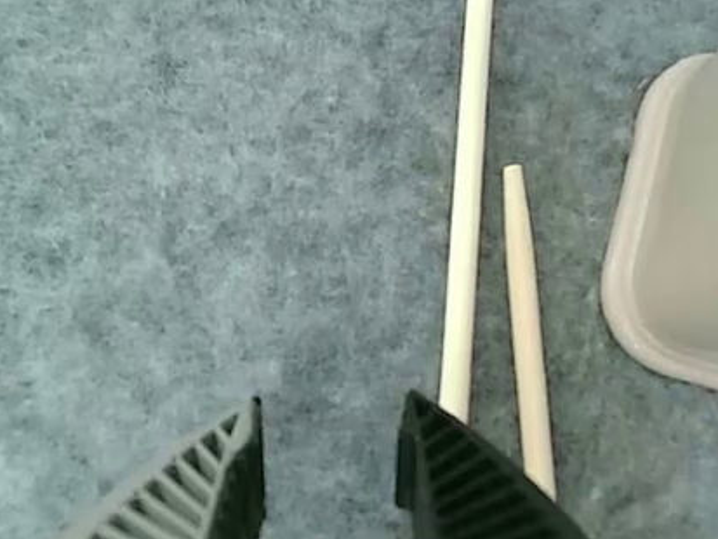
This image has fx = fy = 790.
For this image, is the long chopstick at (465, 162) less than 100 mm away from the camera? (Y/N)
N
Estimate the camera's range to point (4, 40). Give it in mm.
~167 mm
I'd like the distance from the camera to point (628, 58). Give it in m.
~0.185 m
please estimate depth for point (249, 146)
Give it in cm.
~16.7 cm
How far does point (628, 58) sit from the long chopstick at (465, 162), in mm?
~49 mm
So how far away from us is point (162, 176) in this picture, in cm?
~16.3 cm
